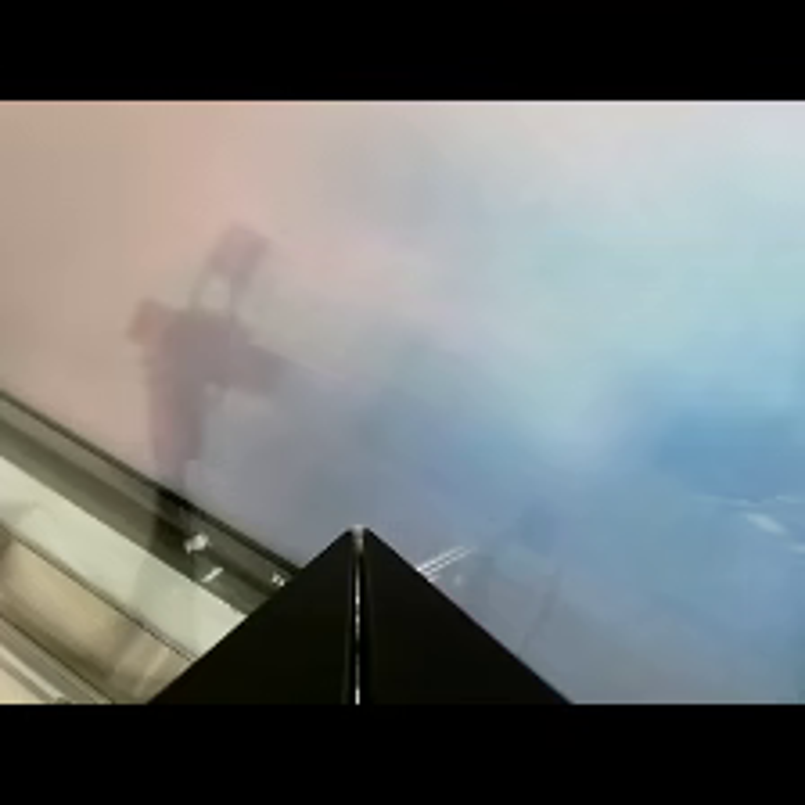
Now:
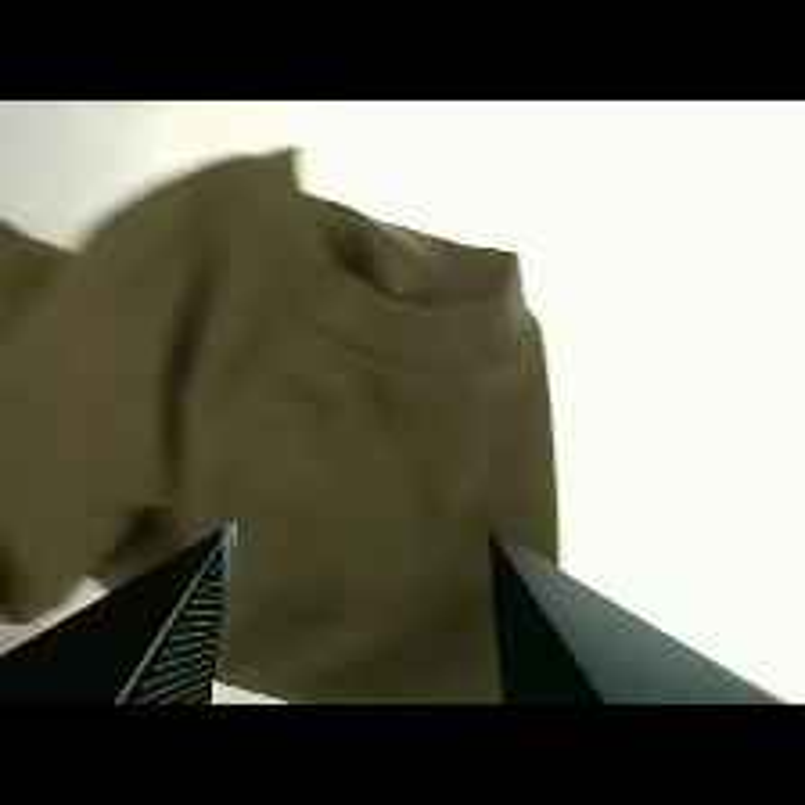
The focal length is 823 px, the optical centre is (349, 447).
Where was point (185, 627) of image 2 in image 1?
on the gripper
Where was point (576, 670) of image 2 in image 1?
on the gripper
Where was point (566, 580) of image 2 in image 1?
on the gripper
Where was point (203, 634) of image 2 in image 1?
on the gripper
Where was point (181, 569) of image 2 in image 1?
on the gripper
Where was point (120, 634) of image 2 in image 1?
on the gripper
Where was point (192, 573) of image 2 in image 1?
on the gripper
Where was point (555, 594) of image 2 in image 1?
on the gripper
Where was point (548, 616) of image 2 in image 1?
on the gripper
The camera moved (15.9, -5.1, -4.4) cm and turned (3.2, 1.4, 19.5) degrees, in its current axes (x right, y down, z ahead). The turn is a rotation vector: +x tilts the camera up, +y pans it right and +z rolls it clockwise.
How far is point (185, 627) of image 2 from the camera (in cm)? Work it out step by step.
In image 1: it moves with the camera, so can't triangulate
Estimated depth ≈ 13.8 cm
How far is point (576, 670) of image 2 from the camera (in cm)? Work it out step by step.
In image 1: it moves with the camera, so can't triangulate
Estimated depth ≈ 12.1 cm
